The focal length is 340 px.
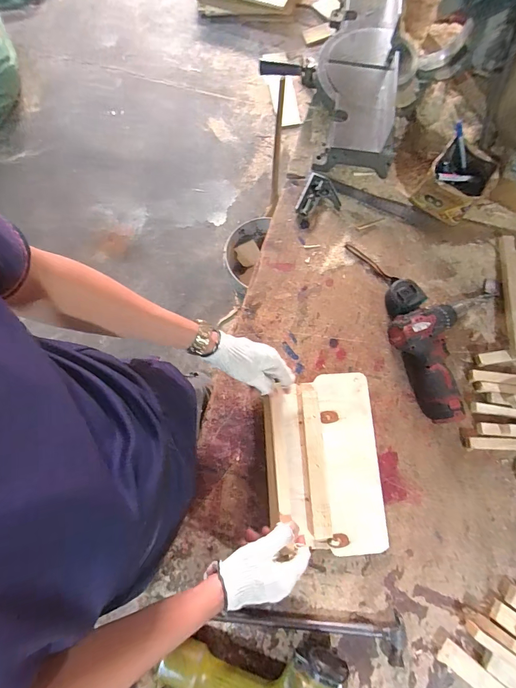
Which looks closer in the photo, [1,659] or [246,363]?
[1,659]

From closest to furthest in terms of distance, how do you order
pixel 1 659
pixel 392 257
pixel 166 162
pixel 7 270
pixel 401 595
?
pixel 1 659 < pixel 7 270 < pixel 401 595 < pixel 392 257 < pixel 166 162

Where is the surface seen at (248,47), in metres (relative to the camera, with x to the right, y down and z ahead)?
(-0.041, -1.348, 1.547)

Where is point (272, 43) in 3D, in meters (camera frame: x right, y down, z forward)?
(0.063, -1.328, 1.508)

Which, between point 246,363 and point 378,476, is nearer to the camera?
point 246,363

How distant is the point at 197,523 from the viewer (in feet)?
1.82

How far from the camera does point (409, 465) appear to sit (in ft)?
1.88

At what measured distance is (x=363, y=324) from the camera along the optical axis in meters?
0.63

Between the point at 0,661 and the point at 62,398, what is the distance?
0.16 m

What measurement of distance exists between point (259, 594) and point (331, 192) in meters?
0.69

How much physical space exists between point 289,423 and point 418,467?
228 millimetres

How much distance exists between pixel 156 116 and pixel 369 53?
1.21m

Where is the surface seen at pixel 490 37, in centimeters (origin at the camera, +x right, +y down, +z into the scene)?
(37.9, -50.0, 55.5)

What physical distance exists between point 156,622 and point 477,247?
2.580 feet

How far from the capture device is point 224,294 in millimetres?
1413

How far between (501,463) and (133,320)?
626mm

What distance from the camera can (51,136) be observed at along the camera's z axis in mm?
1568

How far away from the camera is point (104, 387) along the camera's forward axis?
34.4cm

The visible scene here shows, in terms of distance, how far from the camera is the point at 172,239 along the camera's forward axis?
1.47 metres

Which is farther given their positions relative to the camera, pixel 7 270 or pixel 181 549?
pixel 181 549

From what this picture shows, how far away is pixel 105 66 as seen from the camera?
1626 millimetres

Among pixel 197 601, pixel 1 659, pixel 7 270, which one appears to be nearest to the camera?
pixel 1 659

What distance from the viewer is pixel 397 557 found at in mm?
541
